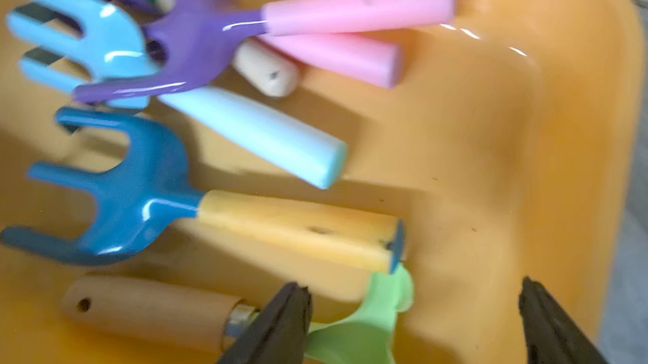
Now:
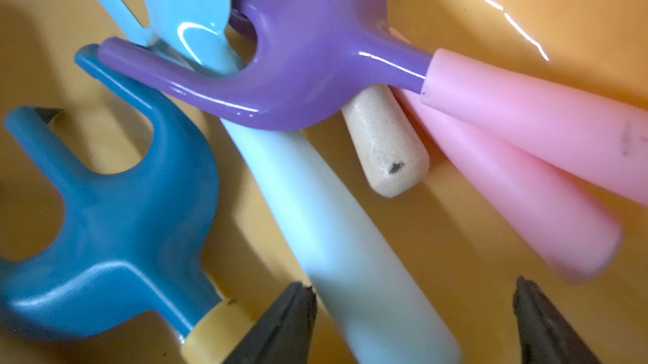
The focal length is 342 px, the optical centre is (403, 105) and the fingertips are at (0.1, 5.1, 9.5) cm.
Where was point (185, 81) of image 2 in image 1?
[133, 85]
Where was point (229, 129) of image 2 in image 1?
[171, 101]
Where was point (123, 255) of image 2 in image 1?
[147, 196]
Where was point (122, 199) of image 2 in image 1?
[129, 172]
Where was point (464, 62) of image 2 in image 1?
[276, 1]
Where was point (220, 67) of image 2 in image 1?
[150, 72]
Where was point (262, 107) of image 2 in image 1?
[185, 79]
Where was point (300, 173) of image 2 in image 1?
[224, 104]
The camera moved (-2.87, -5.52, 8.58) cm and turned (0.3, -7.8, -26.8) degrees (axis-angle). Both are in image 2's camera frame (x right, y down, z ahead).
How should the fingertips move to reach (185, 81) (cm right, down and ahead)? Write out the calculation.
In image 1: (133, 85)
Lens distortion: small
Without the rotation = (133, 85) rotated by (-0.3, 7.8, 26.8) degrees = (234, -11)
Parallax in y = -11 − 81 = -92 px
Pixels from centre = -11 − 105 = -116 px
Depth = (focal length × move down − pixels from centre × move ahead) ÷ parallax = (342 × (-5.52) − (-116) × 8.58) ÷ (-92) = (-1887.84 − (-995.28)) ÷ (-92) = -892.56 ÷ (-92) = 9.7 cm
Right of the camera = (x − centre x) × depth ÷ focal length = (185 − 403) × 9.7 ÷ 342 = -6.2 cm
Down from the camera = (y − centre y) × depth ÷ focal length = (81 − 105) × 9.7 ÷ 342 = -0.7 cm
Offset = (right, down, depth) − fingertips = (-6.2, -0.7, 9.7) − (0.1, 5.1, 9.5) = (-6.3, -5.8, 0.2) cm
Between the fingers? no
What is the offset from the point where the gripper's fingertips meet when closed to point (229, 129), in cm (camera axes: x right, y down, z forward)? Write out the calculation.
In image 1: (171, 101)
Lens distortion: small
Without the rotation = (171, 101) rotated by (-0.3, 7.8, 26.8) degrees = (256, 17)
Parallax in y = 17 − 129 = -112 px
Pixels from centre = 17 − 105 = -88 px
Depth = (focal length × move down − pixels from centre × move ahead) ÷ parallax = (342 × (-5.52) − (-88) × 8.58) ÷ (-112) = (-1887.84 − (-755.04)) ÷ (-112) = -1132.8 ÷ (-112) = 10.1 cm
Right of the camera = (x − centre x) × depth ÷ focal length = (229 − 403) × 10.1 ÷ 342 = -5.1 cm
Down from the camera = (y − centre y) × depth ÷ focal length = (129 − 105) × 10.1 ÷ 342 = 0.7 cm
Offset = (right, down, depth) − fingertips = (-5.1, 0.7, 10.1) − (0.1, 5.1, 9.5) = (-5.2, -4.4, 0.6) cm
Between the fingers? no
